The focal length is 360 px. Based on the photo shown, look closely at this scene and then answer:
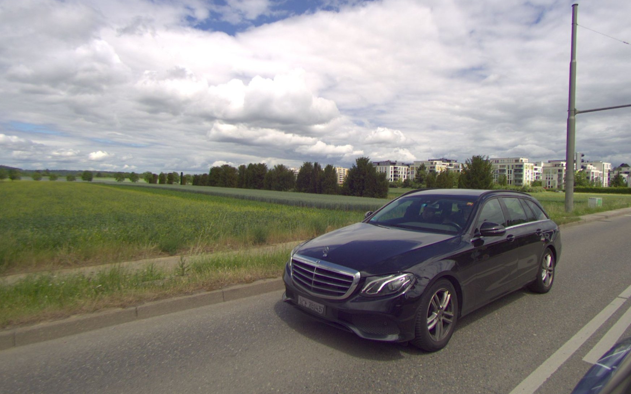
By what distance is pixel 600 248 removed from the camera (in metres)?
8.93

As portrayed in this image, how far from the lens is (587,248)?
874cm

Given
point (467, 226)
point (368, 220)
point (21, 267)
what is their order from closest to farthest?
point (467, 226)
point (368, 220)
point (21, 267)

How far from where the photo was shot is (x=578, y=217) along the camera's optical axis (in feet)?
48.8

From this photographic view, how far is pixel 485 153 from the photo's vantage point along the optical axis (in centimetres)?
3417

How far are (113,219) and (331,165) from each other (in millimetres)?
40957

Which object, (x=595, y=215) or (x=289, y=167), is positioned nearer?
(x=595, y=215)

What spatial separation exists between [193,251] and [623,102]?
20555 mm

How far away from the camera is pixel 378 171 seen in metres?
46.4

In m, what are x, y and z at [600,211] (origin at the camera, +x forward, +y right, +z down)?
(20.17, 16.19, 0.77)

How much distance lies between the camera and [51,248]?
990cm

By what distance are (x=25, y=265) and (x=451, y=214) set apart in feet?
33.6

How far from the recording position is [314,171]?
56.7 metres

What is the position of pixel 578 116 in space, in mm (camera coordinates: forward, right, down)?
(18464, 13776, -4064)

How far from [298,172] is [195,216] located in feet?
145

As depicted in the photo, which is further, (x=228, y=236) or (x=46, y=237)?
(x=228, y=236)

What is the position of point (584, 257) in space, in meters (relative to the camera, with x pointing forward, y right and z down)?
(7.65, 5.77, 1.25)

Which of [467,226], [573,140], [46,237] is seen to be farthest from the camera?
[573,140]

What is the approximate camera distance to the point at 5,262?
29.4ft

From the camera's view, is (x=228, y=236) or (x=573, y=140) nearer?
(x=228, y=236)

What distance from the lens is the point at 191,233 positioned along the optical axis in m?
12.7

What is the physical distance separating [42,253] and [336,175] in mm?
45660

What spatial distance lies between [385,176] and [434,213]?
134 ft
